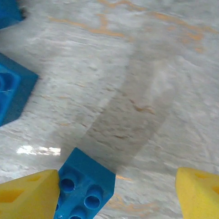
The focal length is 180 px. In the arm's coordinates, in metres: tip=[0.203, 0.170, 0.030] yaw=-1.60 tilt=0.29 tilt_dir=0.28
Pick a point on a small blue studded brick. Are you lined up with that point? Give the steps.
Small blue studded brick: at (85, 184)
Where the gripper would land: (119, 160)
Error right in the image ~ -0.017 m
Error up in the image ~ -0.004 m
Image right, in the arm's axes = (cos(yaw), sin(yaw)) = (cos(-1.60), sin(-1.60)) = (-0.029, -1.000)
Image up, in the arm's axes = (-sin(yaw), cos(yaw)) = (1.000, -0.029)
Move = error right * image right + error up * image up = -0.017 * (-0.029, -1.000) + (-0.004) * (1.000, -0.029) = (-0.004, 0.017) m
Goal = tip + move = (0.203, 0.170) + (-0.004, 0.017) = (0.199, 0.187) m
Length of the move = sqrt((-0.004)**2 + 0.017**2) = 0.017 m
Lined up (within 0.02 m)? 0.017 < 0.02, so yes
